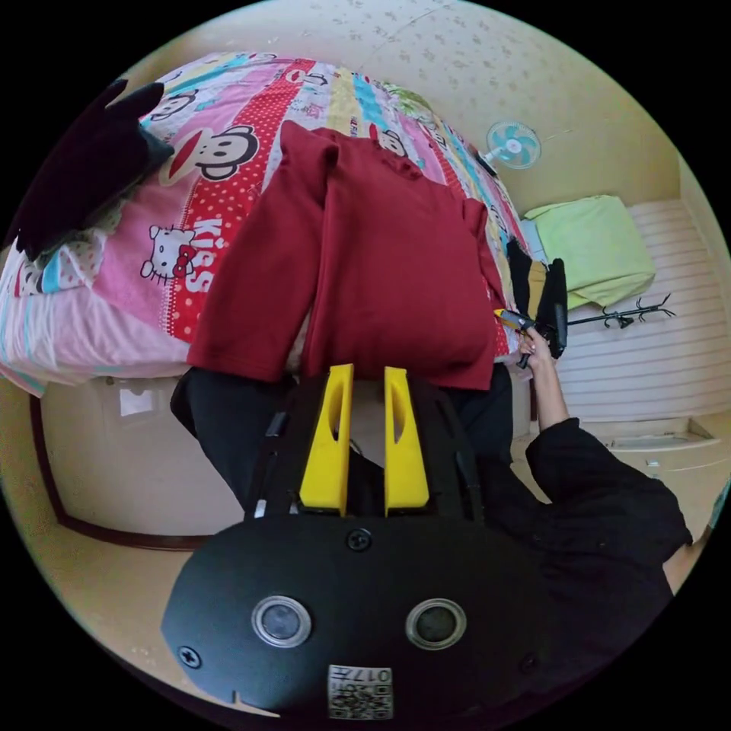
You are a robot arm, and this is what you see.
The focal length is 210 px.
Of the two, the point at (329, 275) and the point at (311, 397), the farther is the point at (329, 275).
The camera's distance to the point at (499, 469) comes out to 0.360 m.
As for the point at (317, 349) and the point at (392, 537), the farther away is the point at (317, 349).
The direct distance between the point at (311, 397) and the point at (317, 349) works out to 0.147 m.
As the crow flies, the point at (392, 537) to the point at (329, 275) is 0.243 m.
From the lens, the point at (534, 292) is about 0.596 m away.
